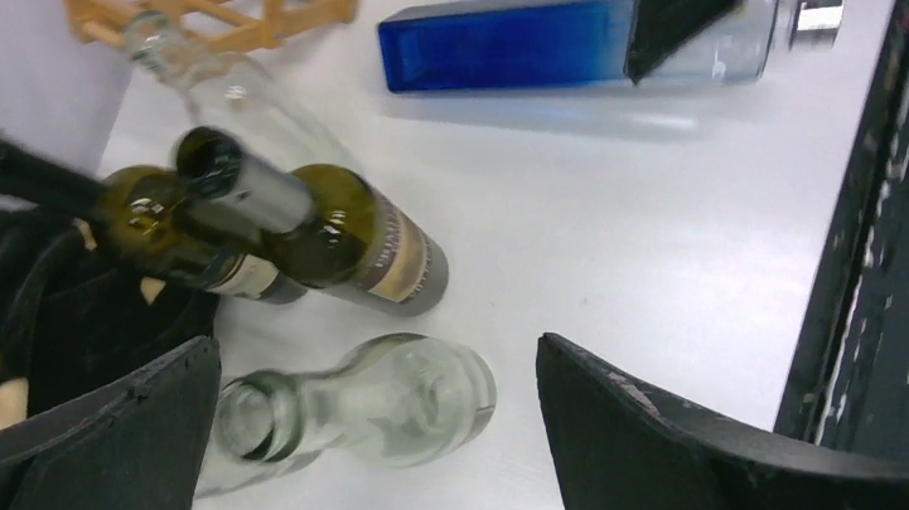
Query: Would pulling the wine rack located at (101,13) to the left bring it closer to the centre of the photo?
Result: No.
Query: Suppose a robot must pull the wine rack located at (101,13), not push it, so it lines up with the image centre. Which side of the wine rack located at (101,13) should the gripper hold, right or left?
Result: Right.
